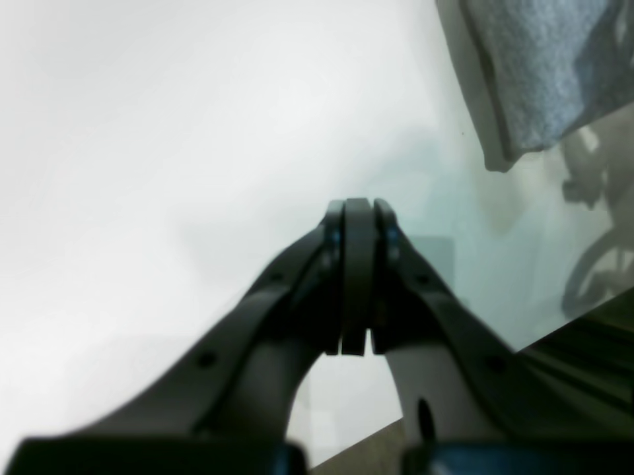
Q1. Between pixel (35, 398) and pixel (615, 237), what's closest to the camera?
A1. Pixel (35, 398).

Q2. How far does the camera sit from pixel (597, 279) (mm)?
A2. 180 millimeters.

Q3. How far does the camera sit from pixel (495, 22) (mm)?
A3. 143 millimeters.

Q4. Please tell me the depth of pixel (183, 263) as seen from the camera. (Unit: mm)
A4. 152 millimeters.

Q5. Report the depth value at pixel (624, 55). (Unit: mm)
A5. 156 millimeters.

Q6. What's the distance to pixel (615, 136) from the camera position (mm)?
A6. 170 millimeters.

